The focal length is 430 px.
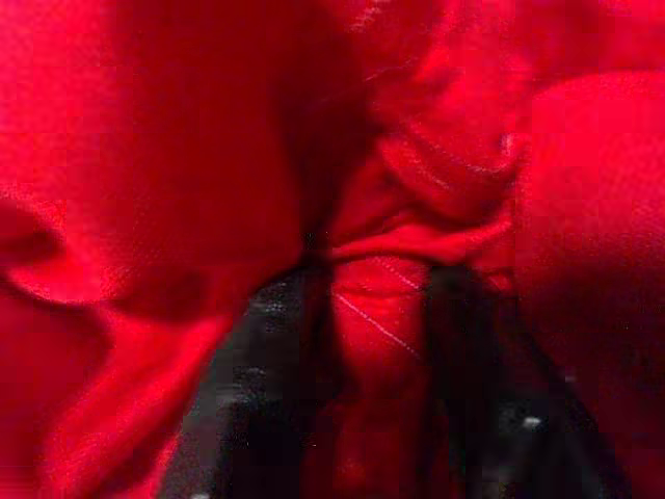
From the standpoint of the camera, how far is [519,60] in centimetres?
7.1

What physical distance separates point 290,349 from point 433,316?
0.106 ft

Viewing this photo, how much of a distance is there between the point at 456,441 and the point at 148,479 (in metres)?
0.07

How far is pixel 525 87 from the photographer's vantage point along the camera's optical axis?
7.3cm

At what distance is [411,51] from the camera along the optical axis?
6.8 centimetres

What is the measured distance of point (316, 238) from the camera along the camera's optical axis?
3.71 inches

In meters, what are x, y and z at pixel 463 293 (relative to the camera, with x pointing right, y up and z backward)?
(0.025, -0.008, -0.081)

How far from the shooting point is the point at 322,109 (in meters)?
0.07

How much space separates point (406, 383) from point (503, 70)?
0.07m

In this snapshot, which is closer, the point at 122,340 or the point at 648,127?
the point at 648,127

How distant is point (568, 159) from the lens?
7.2 centimetres

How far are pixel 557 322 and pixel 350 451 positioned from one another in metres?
0.05

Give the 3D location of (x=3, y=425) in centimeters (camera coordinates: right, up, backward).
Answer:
(-6.7, -3.5, -8.5)

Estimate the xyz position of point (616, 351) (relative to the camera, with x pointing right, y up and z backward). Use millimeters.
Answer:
(48, -17, -71)

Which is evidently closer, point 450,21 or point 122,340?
point 450,21

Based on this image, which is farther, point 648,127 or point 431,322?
point 431,322

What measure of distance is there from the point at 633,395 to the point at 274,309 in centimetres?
6.2

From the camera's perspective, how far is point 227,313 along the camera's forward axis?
0.282ft

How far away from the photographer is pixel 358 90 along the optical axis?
0.232 ft

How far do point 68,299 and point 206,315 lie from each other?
0.99 inches

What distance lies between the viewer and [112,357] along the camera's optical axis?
0.302 ft
